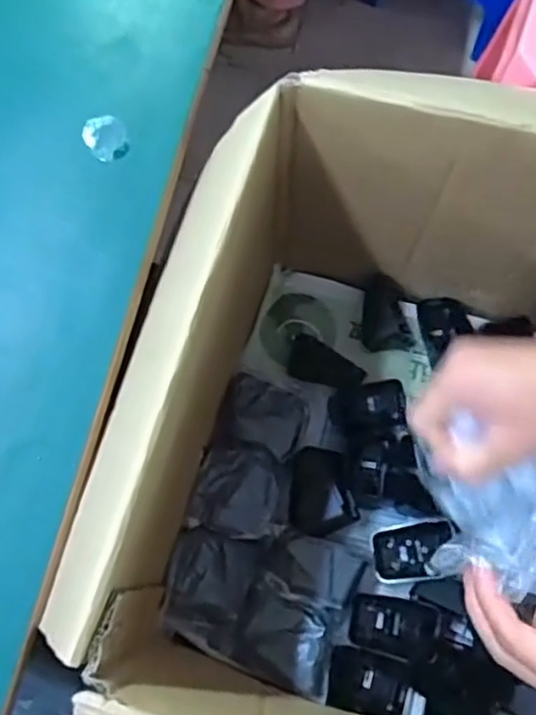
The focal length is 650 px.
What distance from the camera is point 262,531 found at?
0.53 m

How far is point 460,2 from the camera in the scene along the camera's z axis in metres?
1.39

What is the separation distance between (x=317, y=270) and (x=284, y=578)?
28.5 cm

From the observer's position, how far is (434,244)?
1.768 feet

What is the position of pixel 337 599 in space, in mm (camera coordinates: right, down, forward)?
(54, 187, 511)

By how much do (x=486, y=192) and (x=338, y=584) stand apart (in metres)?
0.31

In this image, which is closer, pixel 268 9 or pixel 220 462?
pixel 220 462

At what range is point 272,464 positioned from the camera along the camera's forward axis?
1.823 ft

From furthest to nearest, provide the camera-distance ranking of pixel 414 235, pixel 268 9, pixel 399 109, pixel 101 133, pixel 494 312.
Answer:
pixel 268 9 → pixel 494 312 → pixel 414 235 → pixel 101 133 → pixel 399 109

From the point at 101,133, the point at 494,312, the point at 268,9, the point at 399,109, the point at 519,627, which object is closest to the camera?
the point at 519,627

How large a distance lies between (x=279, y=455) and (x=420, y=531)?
132 mm

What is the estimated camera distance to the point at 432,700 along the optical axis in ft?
1.60

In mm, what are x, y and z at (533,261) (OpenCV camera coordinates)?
(212, -77, 523)

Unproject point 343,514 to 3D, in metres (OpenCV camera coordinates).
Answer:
(0.060, 0.124, 0.522)

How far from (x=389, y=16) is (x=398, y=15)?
19mm

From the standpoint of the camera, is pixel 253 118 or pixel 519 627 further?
pixel 253 118

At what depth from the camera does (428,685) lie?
491mm

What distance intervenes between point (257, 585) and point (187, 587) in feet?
0.18

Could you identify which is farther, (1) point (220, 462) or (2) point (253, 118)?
(1) point (220, 462)

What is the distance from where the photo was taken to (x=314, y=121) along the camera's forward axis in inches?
17.17

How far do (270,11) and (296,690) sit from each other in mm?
1340

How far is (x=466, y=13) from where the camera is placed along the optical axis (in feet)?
4.60

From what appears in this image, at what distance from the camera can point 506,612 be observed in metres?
0.37
